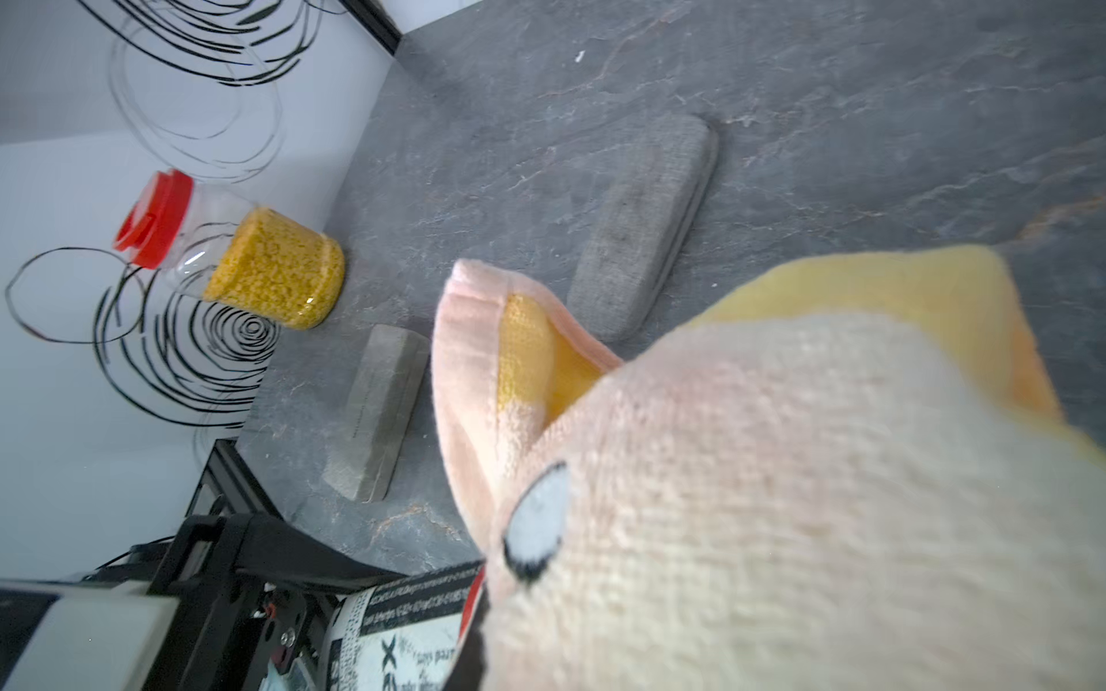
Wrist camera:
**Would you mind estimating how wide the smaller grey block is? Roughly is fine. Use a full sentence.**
The real width of the smaller grey block is roughly 71 mm.

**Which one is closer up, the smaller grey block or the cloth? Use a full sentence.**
Of the smaller grey block and the cloth, the shallower in depth is the cloth.

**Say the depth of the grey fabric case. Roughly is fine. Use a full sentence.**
The grey fabric case is at a depth of 264 mm.

